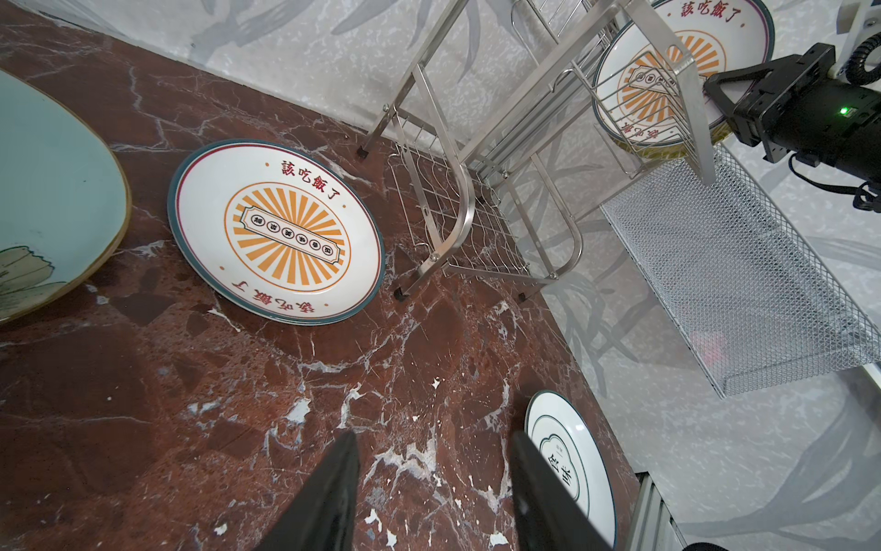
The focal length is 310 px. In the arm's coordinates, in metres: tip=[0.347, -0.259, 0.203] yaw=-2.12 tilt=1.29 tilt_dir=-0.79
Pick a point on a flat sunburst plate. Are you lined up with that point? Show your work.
Flat sunburst plate: pixel (276, 228)
Where the gripper would land if it went straight down: (247, 522)
Error right in the image ≈ -0.060 m, after correcting for the viewing angle (in raw pixels, the point is right of the landing spot)
Error up in the image ≈ 0.220 m
Image right, in the arm's axes = (cos(yaw), sin(yaw)) = (cos(-2.12), sin(-2.12)) = (-0.522, -0.853)
Image up, in the arm's axes = (-sin(yaw), cos(yaw)) = (0.853, -0.522)
Move = error right · image right + error up · image up = -0.060 · (-0.522, -0.853) + 0.220 · (0.853, -0.522) = (0.219, -0.064) m
New position = tip + move = (0.347, -0.259) + (0.219, -0.064) = (0.566, -0.323) m
Distance to move = √(0.219² + (-0.064)²) = 0.228 m
Lined up (within 0.02 m)? 0.228 ≥ 0.02, so no
